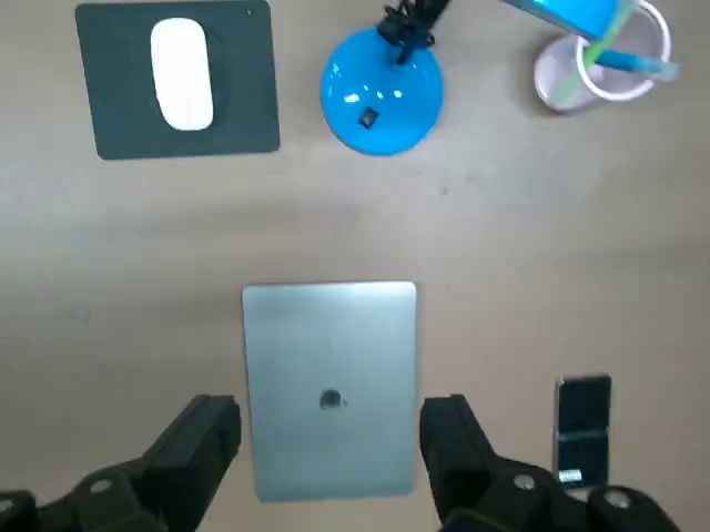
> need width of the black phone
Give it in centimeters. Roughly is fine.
8
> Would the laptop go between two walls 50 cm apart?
Yes.
